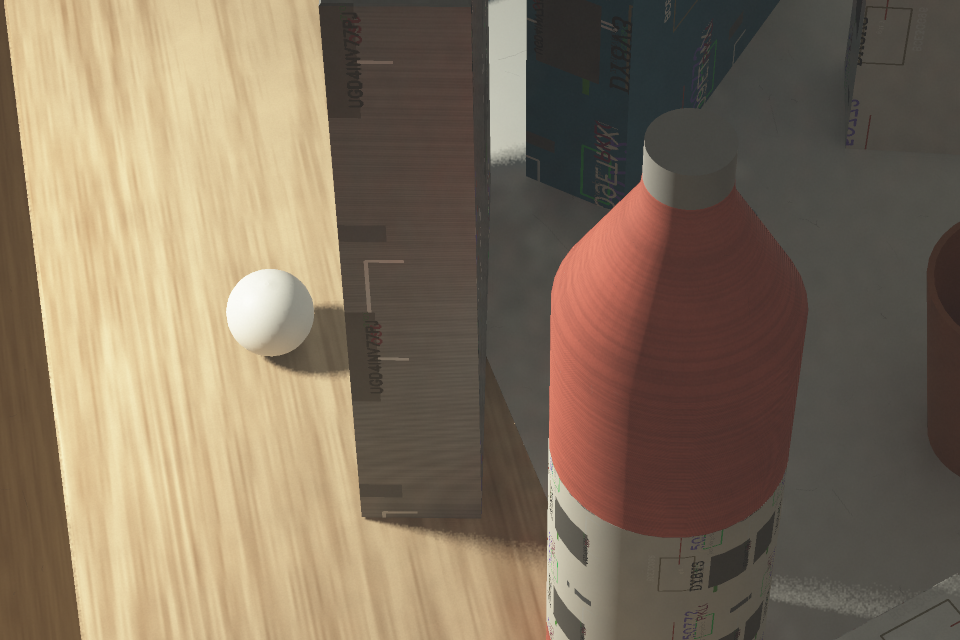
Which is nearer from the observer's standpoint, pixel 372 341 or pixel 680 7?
pixel 372 341

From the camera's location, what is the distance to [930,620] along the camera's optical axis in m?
1.005

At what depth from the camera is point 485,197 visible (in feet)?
3.586

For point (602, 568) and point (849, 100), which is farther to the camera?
point (849, 100)

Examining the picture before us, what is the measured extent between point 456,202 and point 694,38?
296mm

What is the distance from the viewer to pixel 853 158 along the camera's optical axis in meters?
1.212

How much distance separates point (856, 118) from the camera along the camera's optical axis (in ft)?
3.934

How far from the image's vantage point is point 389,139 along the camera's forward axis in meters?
0.896

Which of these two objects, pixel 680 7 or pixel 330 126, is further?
pixel 680 7

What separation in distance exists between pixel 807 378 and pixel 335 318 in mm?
219

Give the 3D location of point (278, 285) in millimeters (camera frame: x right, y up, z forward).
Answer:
(-90, 15, 1112)

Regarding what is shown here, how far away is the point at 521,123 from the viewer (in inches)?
48.44

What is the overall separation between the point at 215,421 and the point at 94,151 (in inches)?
7.22

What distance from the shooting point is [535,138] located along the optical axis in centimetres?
118.2

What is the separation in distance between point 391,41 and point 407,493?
26.5 centimetres

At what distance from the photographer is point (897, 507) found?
1.077 metres

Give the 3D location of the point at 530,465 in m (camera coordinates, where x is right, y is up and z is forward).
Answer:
(0.022, -0.064, 1.095)
